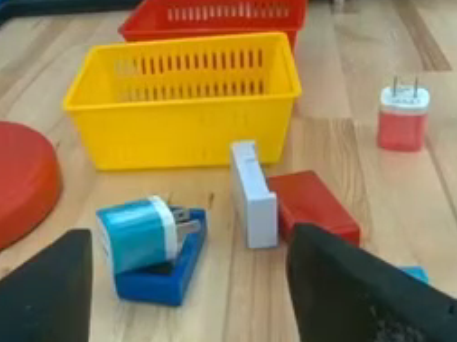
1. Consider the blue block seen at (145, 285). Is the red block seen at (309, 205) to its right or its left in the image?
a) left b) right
b
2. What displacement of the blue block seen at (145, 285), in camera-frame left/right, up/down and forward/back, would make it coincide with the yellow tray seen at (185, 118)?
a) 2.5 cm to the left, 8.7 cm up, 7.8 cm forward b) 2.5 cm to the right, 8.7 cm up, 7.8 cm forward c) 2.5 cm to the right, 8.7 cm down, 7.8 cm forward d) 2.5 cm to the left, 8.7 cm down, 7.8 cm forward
b
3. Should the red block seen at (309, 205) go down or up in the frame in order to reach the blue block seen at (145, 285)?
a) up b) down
b
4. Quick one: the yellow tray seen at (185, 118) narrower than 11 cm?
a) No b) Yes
a
